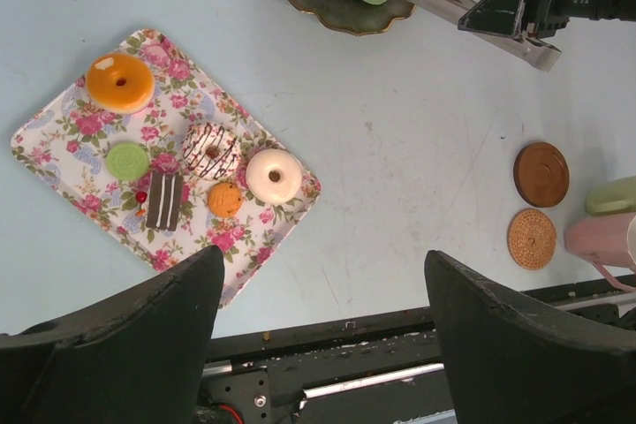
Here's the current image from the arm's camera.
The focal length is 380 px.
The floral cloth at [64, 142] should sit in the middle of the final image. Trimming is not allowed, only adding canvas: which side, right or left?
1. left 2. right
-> 1
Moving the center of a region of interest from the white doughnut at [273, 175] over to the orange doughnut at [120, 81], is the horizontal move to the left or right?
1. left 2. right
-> 1
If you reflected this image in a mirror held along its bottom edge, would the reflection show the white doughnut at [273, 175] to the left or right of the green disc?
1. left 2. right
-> 2
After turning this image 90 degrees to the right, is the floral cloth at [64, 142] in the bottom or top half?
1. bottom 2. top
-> 2
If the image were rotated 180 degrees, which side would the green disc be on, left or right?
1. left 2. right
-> 2
